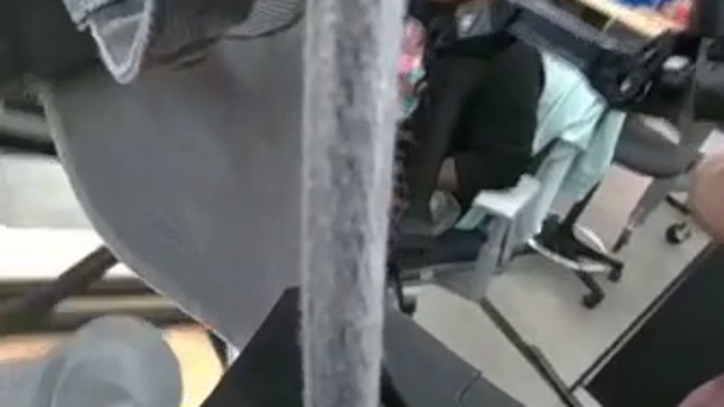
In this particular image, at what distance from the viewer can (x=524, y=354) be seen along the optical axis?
2.697 meters

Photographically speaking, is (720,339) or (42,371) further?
(720,339)

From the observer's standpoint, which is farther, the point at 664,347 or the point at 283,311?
the point at 664,347

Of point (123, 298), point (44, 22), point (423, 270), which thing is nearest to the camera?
point (44, 22)

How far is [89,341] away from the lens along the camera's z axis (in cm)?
68.1

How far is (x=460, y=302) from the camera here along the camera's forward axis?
2833mm

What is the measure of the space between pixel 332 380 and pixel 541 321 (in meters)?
2.995

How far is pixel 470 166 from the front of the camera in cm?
167.5

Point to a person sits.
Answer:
(472, 26)

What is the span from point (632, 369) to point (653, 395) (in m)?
0.113

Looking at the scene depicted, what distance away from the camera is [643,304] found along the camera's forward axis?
133.87 inches

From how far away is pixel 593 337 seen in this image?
300.1 centimetres

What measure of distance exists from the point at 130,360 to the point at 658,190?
3490mm

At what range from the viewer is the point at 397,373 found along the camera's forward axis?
77 mm

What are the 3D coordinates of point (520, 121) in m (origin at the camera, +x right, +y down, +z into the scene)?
(0.352, -0.188, 1.664)

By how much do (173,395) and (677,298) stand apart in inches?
76.80

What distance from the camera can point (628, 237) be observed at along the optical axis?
12.652 ft

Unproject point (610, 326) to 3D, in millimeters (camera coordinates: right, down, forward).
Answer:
(1024, 514, 3128)
